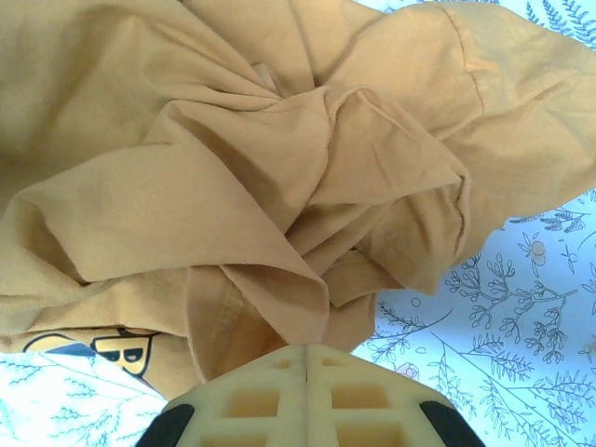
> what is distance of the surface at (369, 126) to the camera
approx. 15.1 centimeters
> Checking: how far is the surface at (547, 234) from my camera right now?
approx. 26.0 centimeters
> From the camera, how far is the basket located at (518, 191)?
no basket in view
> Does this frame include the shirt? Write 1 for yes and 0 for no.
1
